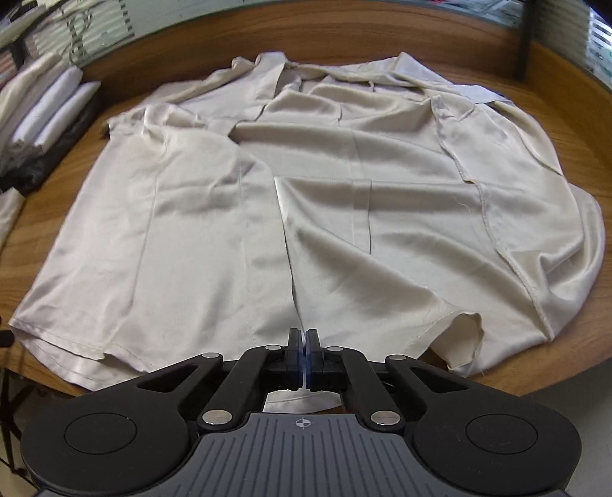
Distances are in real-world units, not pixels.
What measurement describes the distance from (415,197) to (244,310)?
0.488ft

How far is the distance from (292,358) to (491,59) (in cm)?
66.8

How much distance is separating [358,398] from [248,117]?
333 millimetres

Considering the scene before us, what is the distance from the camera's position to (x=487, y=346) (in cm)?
14.6

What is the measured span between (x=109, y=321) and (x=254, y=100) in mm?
320

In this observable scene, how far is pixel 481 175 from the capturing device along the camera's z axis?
22.0 cm

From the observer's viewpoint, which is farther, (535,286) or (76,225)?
(76,225)

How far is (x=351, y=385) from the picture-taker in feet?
0.23

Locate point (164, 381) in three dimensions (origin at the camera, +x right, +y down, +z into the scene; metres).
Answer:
(-0.038, 0.032, 0.068)

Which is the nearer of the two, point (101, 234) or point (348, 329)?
point (348, 329)

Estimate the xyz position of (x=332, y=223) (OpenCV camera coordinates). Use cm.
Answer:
(2.2, -3.0, 21.0)

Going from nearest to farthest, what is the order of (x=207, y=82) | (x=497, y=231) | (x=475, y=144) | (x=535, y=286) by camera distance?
(x=535, y=286), (x=497, y=231), (x=475, y=144), (x=207, y=82)

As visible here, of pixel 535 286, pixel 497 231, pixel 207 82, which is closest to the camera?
pixel 535 286

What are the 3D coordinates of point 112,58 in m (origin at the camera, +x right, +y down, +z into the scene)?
(-0.417, -0.452, 0.401)

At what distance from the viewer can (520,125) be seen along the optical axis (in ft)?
0.87

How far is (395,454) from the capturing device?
0.04m

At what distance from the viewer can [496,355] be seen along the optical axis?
14.1 centimetres

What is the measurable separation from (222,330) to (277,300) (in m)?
0.04

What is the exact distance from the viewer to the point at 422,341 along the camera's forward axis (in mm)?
128

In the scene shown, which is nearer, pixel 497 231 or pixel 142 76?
pixel 497 231

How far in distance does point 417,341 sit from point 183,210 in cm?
21.9

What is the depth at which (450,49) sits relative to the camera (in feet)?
1.27

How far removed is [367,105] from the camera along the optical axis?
29.5cm
